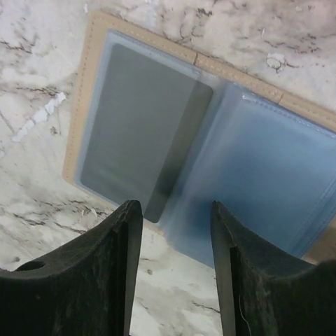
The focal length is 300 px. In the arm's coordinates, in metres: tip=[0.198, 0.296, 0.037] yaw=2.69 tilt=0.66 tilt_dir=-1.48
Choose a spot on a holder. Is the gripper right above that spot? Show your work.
Holder: pixel (279, 169)
Where the gripper would land: (188, 195)
Gap right in the image ≈ 0.046 m
Gap up in the image ≈ 0.020 m
Image right, in the arm's axes = (cos(yaw), sin(yaw)) = (cos(2.69), sin(2.69)) = (-0.900, 0.436)
Image up, in the arm's axes = (-sin(yaw), cos(yaw)) = (-0.436, -0.900)
Move = gap right × image right + gap up × image up = 0.046 × (-0.900, 0.436) + 0.020 × (-0.436, -0.900) = (-0.050, 0.002) m
Target = tip + move = (0.198, 0.296) + (-0.050, 0.002) = (0.148, 0.298) m
Distance to move = √((-0.050)² + 0.002²) = 0.050 m
Lined up (within 0.02 m)? 0.050 ≥ 0.02, so no
